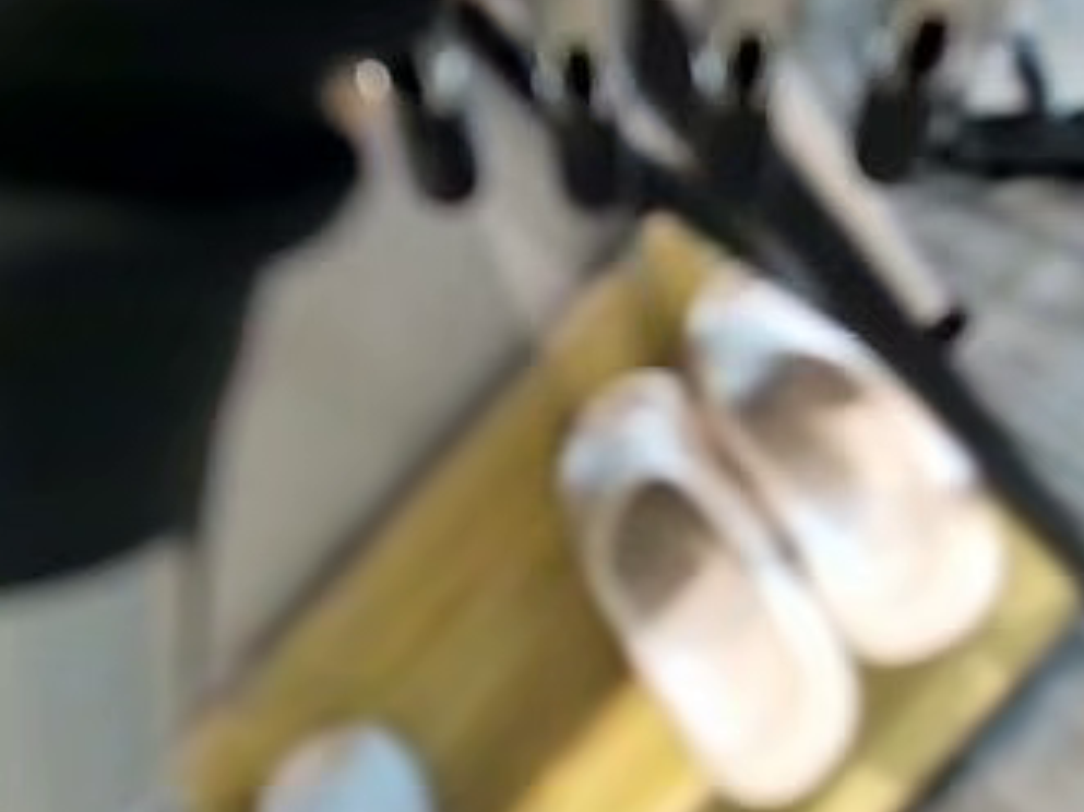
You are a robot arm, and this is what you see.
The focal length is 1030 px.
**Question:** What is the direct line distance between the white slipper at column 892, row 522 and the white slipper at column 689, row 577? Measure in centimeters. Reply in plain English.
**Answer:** That's roughly 11.3cm.

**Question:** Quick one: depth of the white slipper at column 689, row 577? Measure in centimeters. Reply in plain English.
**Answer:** Around 53.9cm.

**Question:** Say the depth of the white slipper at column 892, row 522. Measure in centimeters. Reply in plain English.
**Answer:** 49.5cm.

